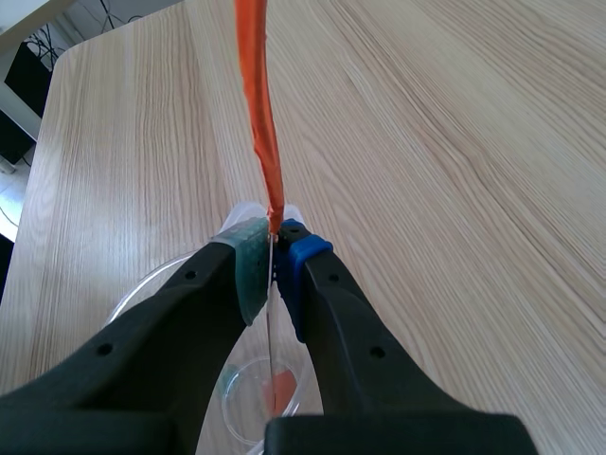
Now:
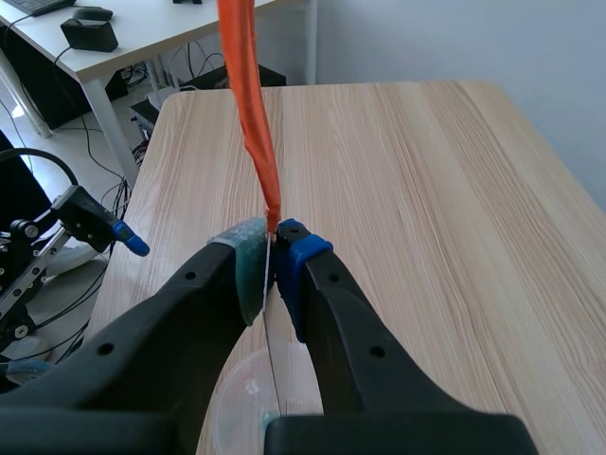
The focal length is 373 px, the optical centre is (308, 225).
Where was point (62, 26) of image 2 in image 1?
out of view
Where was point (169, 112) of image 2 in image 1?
[62, 71]
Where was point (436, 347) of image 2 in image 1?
[434, 218]
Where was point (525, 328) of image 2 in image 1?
[549, 156]
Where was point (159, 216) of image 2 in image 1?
[64, 183]
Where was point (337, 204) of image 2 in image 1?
[271, 97]
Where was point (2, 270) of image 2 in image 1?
out of view
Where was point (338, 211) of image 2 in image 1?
[274, 104]
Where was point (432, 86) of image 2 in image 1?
out of view
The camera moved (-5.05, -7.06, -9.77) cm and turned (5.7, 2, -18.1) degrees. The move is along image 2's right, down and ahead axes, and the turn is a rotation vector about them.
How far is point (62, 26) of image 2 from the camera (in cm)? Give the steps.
Same point in image 1: out of view, so can't triangulate
Depth by eye ≈ 75.7 cm
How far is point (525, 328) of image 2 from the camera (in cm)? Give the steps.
Same point in image 1: (549, 156)
Lens distortion: small
Without the rotation = (549, 156) rotated by (-5.7, -2, 18.1) degrees = (534, 268)
Disparity in y = 268 - 328 = -60 px
Pixels from centre = 268 - 225 = 43 px
Depth = (focal length × move down - pixels from centre × move ahead) / disparity = (373 × (-7.06) - 43 × (-9.77)) / (-60) = (-2633.38 - (-420.11)) / (-60) = -2213.27 / (-60) = 36.9 cm
